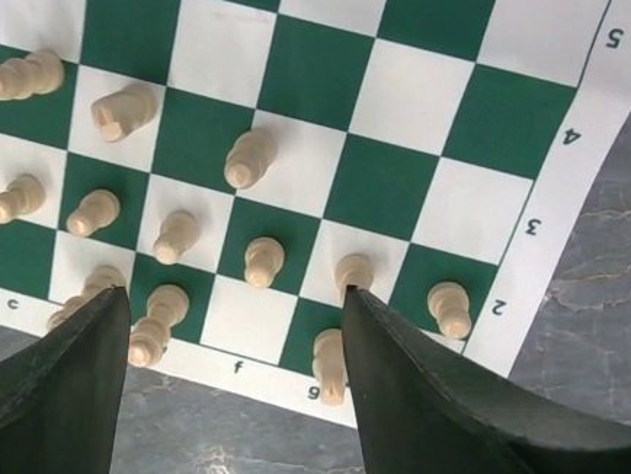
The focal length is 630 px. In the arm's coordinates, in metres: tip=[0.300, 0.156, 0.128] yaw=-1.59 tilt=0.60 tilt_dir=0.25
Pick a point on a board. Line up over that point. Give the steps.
Board: pixel (410, 23)
Where the gripper would land: (285, 188)
Gap right in the picture ≈ 0.045 m
Gap up in the picture ≈ 0.064 m
Picture right, in the arm's axes = (cos(yaw), sin(yaw)) = (cos(-1.59), sin(-1.59)) = (-0.019, -1.000)
Picture up, in the arm's axes = (-sin(yaw), cos(yaw)) = (1.000, -0.019)
Move = gap right · picture right + gap up · picture up = 0.045 · (-0.019, -1.000) + 0.064 · (1.000, -0.019) = (0.063, -0.046) m
New position = tip + move = (0.300, 0.156) + (0.063, -0.046) = (0.363, 0.110) m
Distance to move = √(0.063² + (-0.046)²) = 0.078 m
Already lined up (within 0.02 m)? 0.078 ≥ 0.02, so no
